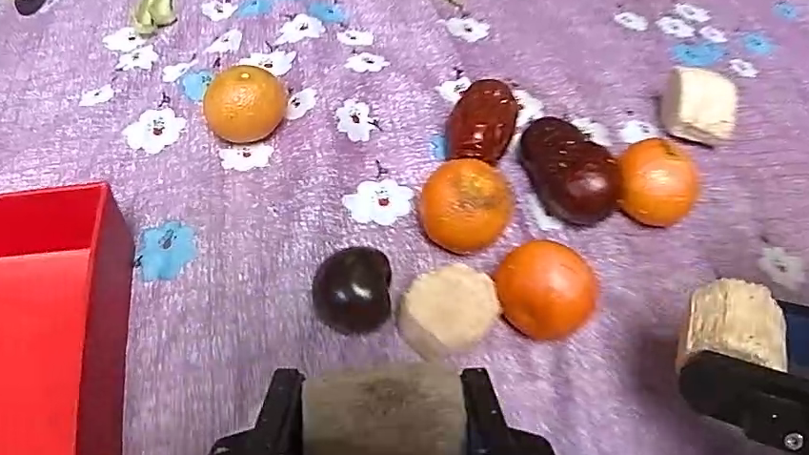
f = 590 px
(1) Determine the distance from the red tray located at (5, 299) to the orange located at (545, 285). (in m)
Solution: ~0.19 metres
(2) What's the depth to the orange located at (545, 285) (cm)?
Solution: ~17 centimetres
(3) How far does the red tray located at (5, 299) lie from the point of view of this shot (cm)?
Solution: ~18 centimetres
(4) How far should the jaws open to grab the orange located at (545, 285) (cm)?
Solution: ~3 centimetres
